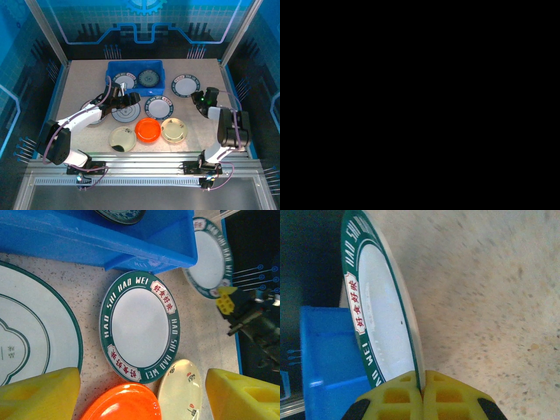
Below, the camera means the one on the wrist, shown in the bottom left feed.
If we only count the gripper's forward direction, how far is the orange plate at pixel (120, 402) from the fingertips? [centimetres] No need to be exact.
9
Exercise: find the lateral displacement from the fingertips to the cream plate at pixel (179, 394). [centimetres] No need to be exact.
8 to the right
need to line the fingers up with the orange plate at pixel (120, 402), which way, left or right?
left
